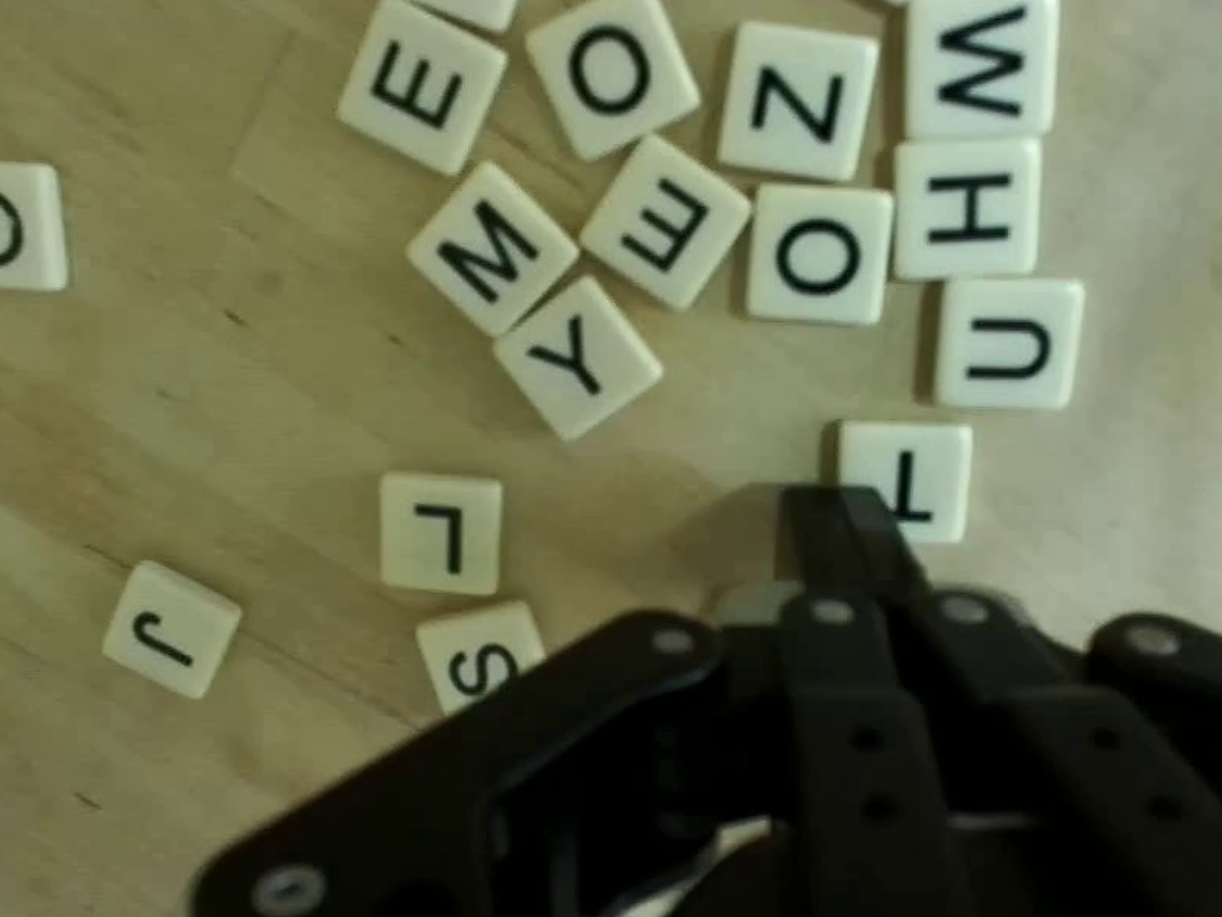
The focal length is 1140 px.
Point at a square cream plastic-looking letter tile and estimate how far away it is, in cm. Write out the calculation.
Pixel: (172, 624)
Opposite edges: (118, 603), (222, 655)
Span in pixels = √((222 − 118)² + (655 − 603)²) = 116 px
Physical span ≈ 1.9 cm
Distance from the camera = focal length × physical span ÷ span in pixels = 1140 × 1.9 ÷ 116 = 18.7 cm
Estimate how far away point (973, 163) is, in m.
0.153
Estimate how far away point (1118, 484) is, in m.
0.169
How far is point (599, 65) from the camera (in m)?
0.154
